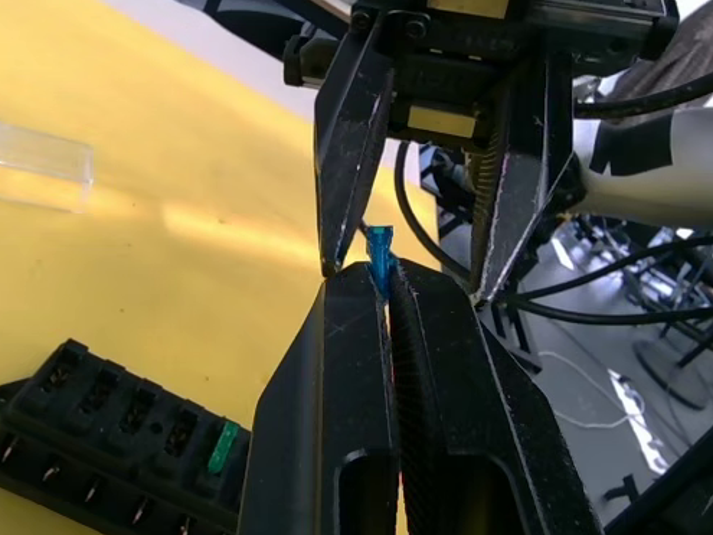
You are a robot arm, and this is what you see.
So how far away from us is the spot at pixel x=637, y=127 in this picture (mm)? 309 millimeters.
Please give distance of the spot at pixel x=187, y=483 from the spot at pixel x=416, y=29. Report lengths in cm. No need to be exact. 16 centimeters.
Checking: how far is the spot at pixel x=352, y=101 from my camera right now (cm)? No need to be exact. 13 centimeters.
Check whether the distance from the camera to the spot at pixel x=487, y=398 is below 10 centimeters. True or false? True.
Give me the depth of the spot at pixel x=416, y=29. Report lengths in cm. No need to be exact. 15 centimeters.
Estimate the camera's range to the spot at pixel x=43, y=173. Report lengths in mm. 293 millimeters.
